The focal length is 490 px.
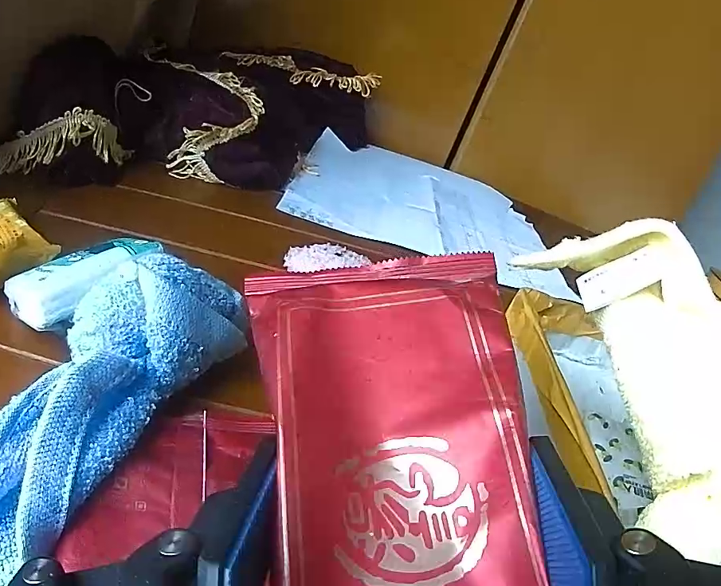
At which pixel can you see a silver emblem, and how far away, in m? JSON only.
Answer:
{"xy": [413, 551], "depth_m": 0.088}

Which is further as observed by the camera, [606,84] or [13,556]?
[606,84]

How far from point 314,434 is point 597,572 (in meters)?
0.063

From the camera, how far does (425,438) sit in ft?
0.330

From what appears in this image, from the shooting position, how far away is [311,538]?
0.089 meters

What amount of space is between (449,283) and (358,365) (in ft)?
0.100

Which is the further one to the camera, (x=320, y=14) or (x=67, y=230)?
(x=320, y=14)

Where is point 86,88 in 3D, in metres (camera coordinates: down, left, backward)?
(-0.157, 0.212, -0.311)

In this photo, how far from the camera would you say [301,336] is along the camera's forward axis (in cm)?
11.2

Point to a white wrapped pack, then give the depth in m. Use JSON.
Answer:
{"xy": [60, 287], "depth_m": 0.184}

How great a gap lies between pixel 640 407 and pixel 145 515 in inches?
6.48

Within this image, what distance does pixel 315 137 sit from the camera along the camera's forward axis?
52.9 cm

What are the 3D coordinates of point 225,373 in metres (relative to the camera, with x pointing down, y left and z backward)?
(0.038, 0.065, -0.228)

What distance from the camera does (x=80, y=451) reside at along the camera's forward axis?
133 millimetres

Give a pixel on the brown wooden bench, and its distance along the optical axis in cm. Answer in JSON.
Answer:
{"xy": [127, 219], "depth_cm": 30.9}

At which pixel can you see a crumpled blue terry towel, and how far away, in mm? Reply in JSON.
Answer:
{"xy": [56, 426], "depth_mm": 130}

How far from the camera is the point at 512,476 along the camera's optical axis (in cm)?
9.5

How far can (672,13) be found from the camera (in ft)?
1.673

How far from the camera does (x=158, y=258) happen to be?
19.2 cm

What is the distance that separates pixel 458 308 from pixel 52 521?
13.3 cm

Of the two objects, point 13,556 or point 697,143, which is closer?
point 13,556
